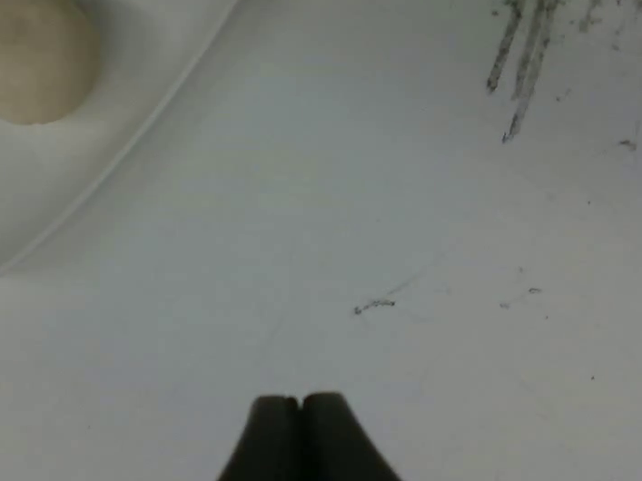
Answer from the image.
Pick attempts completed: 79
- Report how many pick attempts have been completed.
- 79 pick attempts
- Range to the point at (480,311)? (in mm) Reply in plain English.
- Depth: 331 millimetres.
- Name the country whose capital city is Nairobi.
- Nairobi is the capital of Kenya.
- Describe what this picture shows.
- A dark two-fingered gripper points over a pale, scuffed surface, with part of a white dish holding a rounded beige object in the top left corner.
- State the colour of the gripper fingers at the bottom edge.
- The gripper fingers are black.
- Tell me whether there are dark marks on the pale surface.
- Yes, there are dark marks on the surface.
